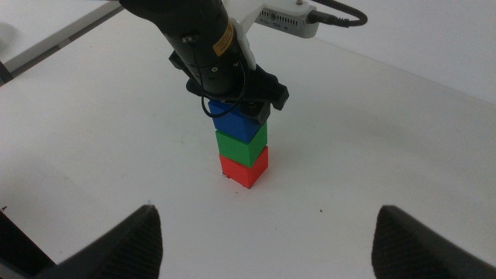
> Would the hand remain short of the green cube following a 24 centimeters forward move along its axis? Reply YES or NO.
YES
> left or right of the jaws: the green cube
Left!
